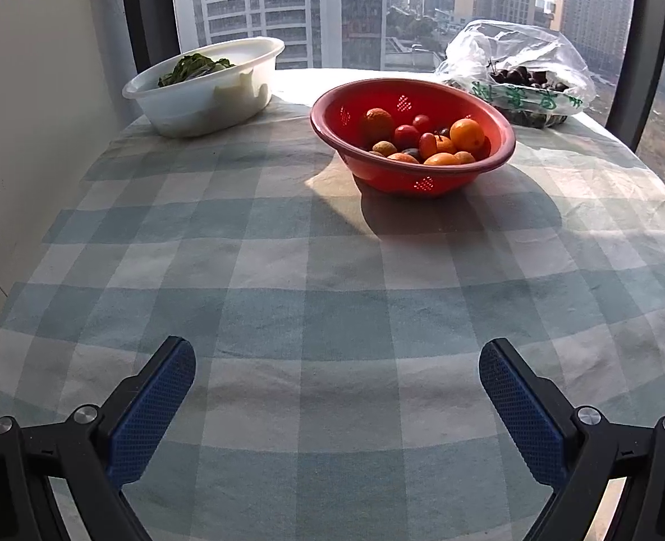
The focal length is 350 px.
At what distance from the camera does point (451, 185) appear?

Maybe 27.3 centimetres.

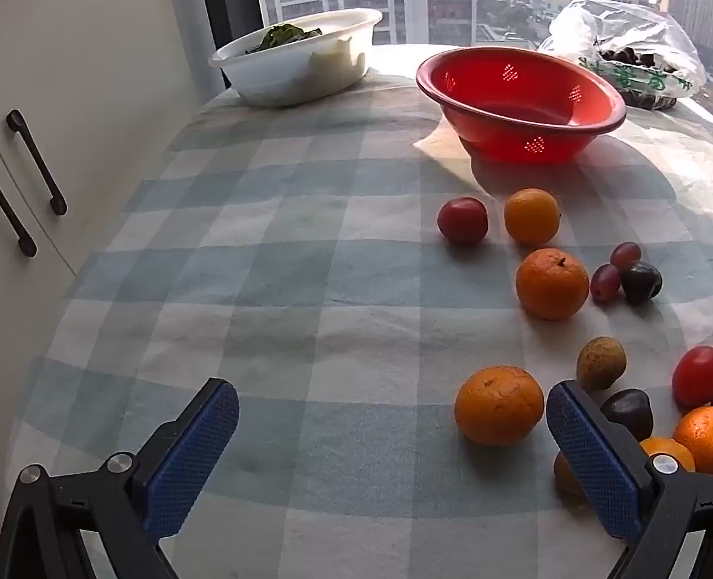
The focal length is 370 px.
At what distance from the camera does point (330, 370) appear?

Maybe 18.5 centimetres.

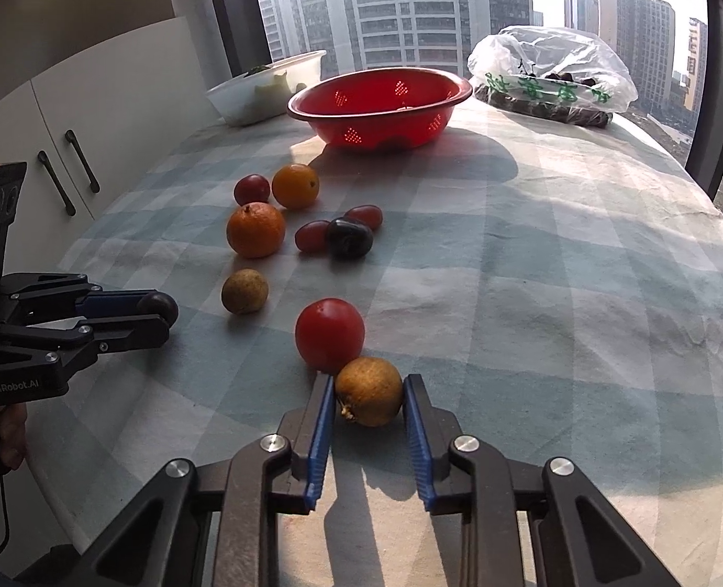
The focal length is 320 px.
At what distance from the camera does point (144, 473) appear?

Maybe 11.5 centimetres.

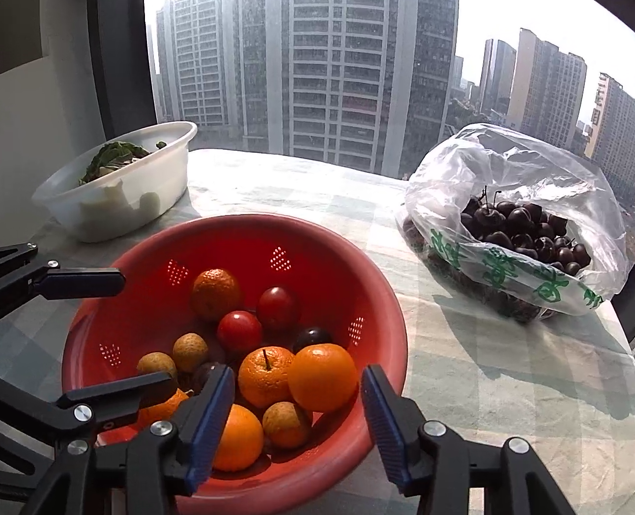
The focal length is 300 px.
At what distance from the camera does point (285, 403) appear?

Maybe 14.5 centimetres.

